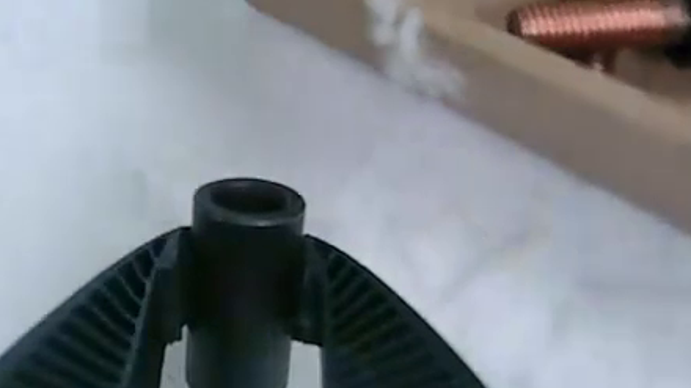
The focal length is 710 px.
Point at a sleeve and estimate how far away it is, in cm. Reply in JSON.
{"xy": [245, 294], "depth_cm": 11.6}
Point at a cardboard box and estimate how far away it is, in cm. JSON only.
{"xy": [500, 104], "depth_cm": 13.7}
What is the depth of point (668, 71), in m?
0.148
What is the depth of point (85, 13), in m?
0.191
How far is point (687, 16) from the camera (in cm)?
13.6
